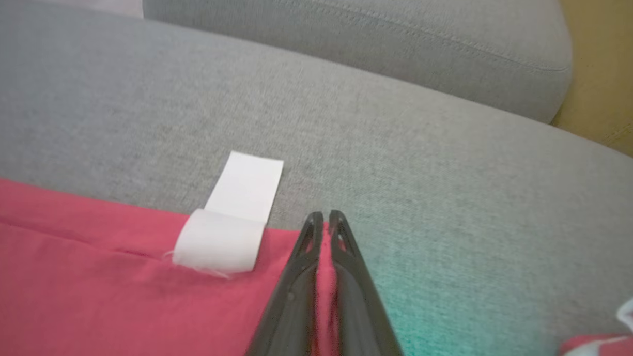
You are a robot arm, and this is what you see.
As far as I can tell, pixel (207, 24) is 11.7 inches from the camera.
As far as I can tell, pixel (478, 321) is 3.7 inches from the camera.
As far as I can tell, pixel (463, 172) is 5.4 inches from the camera.
As far as I can tell, pixel (491, 115) is 7.2 inches from the camera.
As far as I can tell, pixel (281, 48) is 11.8 inches from the camera.
As far as I can tell, pixel (400, 16) is 10.7 inches from the camera.
The camera is separated from pixel (168, 335) by 2.9 inches.
From pixel (463, 172) to pixel (207, 24) it is 12.1 inches.
